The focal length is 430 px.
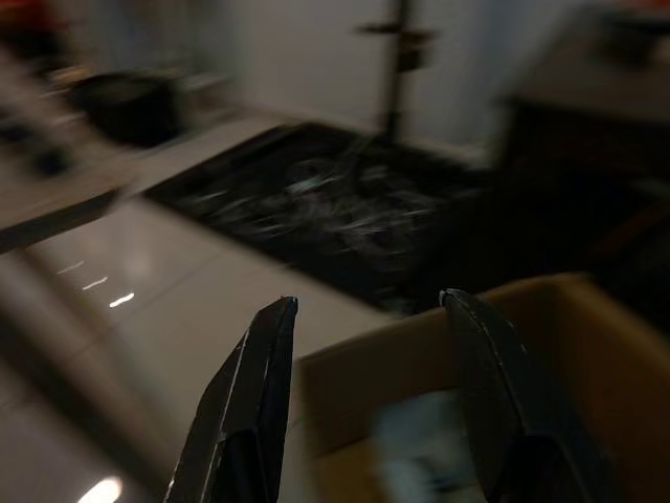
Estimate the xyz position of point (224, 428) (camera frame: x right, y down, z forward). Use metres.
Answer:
(-0.018, 0.030, 0.070)

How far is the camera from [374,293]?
3.107 ft

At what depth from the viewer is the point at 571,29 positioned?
0.93 metres

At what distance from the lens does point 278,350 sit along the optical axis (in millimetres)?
89

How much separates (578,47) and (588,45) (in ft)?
0.08

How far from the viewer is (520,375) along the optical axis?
0.249 ft

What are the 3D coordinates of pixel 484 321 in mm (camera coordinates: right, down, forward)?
(32, 16, 91)

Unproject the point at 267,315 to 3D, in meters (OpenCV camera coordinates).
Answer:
(-0.016, 0.017, 0.101)

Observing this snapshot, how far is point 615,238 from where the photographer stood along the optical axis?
0.88 m

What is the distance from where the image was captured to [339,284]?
0.96 metres

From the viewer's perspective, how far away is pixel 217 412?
0.242ft

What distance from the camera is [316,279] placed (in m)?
0.97

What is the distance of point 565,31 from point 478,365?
108.7 cm

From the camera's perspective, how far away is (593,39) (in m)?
0.91
